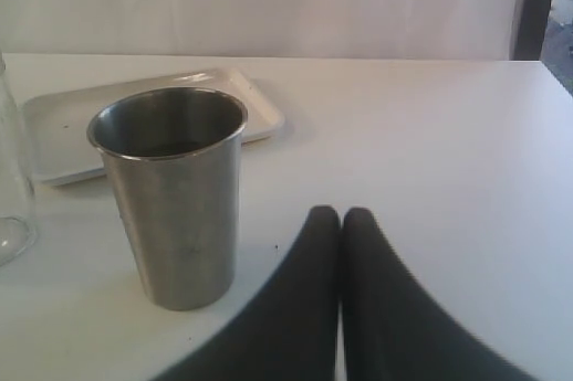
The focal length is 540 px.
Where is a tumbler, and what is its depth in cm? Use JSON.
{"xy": [175, 196], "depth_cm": 30.2}
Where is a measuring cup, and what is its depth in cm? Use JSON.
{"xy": [180, 218], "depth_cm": 31.2}
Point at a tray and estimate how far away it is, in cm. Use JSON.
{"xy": [59, 135], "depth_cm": 55.2}
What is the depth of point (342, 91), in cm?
65.9
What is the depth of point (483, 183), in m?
0.488
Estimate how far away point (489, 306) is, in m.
0.362
